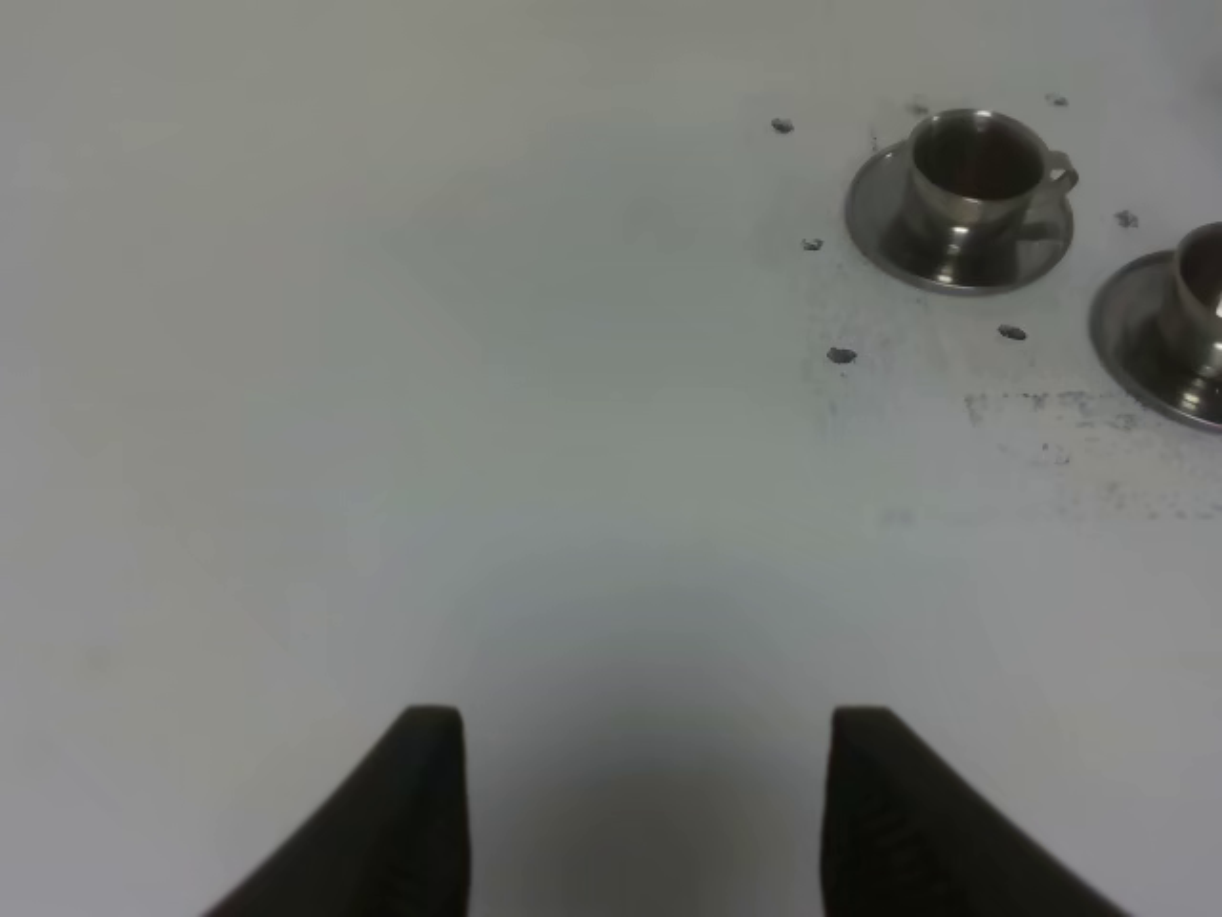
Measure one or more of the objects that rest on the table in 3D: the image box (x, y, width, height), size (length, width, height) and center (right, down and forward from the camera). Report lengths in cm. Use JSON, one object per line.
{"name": "metal saucer", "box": [846, 143, 227, 153], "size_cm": [9.4, 6.1, 1.8], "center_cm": [14.7, -9.7, 49.9]}

